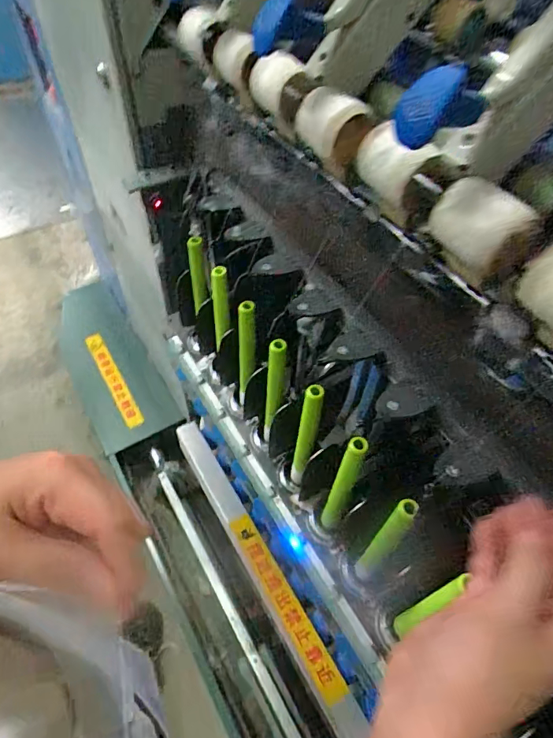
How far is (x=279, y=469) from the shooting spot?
0.624 meters

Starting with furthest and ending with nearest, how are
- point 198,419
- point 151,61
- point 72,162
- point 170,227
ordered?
point 72,162 → point 198,419 → point 170,227 → point 151,61

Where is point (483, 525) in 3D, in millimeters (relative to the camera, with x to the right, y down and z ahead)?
(129, 97, 280)

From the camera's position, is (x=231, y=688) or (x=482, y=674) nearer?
(x=482, y=674)

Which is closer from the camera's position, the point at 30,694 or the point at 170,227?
the point at 30,694

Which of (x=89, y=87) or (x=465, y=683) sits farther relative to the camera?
(x=89, y=87)

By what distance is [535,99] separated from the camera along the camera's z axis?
243 millimetres

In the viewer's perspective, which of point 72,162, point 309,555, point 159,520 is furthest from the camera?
point 72,162

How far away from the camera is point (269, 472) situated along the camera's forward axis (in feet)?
2.017

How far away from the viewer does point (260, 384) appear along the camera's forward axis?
61.7 cm

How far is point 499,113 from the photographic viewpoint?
239 mm

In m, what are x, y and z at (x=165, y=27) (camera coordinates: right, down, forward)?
(-0.145, -0.445, 0.586)

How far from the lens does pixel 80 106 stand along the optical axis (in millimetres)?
1249

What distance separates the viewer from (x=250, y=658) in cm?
91.0

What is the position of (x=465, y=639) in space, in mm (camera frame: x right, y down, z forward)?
(86, 124, 206)

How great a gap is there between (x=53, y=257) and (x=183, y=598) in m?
1.818

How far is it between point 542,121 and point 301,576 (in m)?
0.736

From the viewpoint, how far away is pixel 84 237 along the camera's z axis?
2410 millimetres

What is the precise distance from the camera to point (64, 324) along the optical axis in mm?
1805

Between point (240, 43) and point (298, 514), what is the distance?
1.678 ft

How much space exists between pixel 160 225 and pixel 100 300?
1.111 metres

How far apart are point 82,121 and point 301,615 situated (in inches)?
55.15

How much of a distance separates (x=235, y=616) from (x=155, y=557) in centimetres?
33.9
